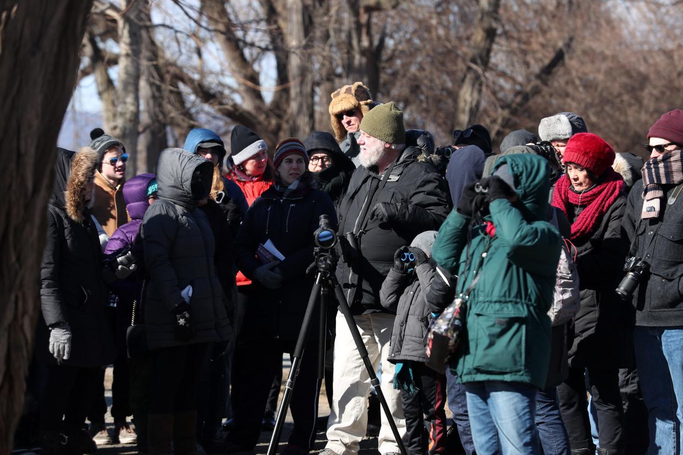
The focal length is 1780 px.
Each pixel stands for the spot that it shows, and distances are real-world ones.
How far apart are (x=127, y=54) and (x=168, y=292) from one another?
1230 cm

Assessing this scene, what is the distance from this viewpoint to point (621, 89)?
133ft

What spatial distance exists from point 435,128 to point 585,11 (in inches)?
180

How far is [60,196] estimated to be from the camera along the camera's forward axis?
34.9ft

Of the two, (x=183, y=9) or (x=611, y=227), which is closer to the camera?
(x=611, y=227)

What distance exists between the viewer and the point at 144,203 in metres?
11.5

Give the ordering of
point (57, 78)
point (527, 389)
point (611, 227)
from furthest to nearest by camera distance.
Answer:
1. point (611, 227)
2. point (527, 389)
3. point (57, 78)

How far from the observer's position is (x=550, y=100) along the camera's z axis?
39781mm

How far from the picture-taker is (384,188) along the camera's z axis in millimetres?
10945

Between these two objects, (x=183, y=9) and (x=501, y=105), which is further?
(x=501, y=105)

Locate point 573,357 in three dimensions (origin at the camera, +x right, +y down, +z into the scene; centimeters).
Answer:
(130, 73, 998)

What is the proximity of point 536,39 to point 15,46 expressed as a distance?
3348 cm

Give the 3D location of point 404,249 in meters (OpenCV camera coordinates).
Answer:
(0.35, 0.12, 9.91)

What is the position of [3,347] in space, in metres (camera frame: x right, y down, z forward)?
(-1.08, 0.38, 5.68)

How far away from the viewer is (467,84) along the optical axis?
116ft

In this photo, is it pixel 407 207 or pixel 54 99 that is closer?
pixel 54 99

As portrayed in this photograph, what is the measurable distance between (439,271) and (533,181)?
3.03 feet

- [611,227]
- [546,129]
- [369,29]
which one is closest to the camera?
[611,227]

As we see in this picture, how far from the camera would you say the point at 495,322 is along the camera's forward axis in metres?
7.28

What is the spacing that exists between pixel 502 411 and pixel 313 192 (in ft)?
14.0

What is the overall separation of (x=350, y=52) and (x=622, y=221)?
73.8 ft

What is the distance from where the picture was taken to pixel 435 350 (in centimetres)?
744

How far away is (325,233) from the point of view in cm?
982
